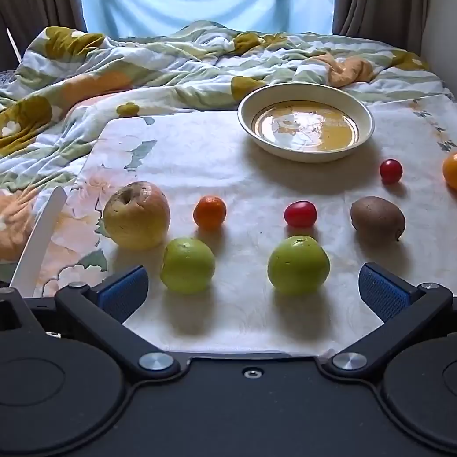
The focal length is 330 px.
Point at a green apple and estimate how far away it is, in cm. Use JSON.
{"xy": [298, 267], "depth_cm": 26.6}
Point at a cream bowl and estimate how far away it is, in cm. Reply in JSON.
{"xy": [264, 98], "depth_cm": 49.1}
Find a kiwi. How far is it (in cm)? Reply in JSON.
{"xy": [376, 219], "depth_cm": 30.8}
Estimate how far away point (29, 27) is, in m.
1.178
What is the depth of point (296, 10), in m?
1.492
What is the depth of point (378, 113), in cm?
49.6
